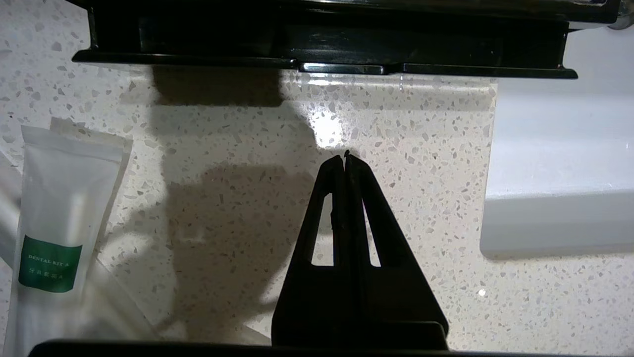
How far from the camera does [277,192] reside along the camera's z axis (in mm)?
204

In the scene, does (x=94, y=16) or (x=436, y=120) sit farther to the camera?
(x=436, y=120)

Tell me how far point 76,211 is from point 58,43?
89mm

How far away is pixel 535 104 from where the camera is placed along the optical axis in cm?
21.3

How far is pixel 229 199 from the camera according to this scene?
20.0cm

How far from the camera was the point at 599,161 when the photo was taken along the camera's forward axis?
0.226 m

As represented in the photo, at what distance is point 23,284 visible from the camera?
171mm

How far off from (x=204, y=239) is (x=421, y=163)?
0.485 feet

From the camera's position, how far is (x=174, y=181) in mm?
194

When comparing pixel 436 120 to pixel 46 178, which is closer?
pixel 46 178

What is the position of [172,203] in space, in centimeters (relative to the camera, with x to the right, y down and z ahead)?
(-8.8, 1.4, 19.6)

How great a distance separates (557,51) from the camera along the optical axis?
5.86 inches

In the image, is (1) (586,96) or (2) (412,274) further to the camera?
(1) (586,96)

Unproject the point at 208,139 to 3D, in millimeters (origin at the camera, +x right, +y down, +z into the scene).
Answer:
(-64, -24, 191)

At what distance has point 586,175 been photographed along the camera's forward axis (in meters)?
0.226

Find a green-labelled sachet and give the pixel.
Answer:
(54, 223)

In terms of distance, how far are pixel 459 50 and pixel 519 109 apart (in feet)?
0.227

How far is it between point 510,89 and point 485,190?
2.68 inches
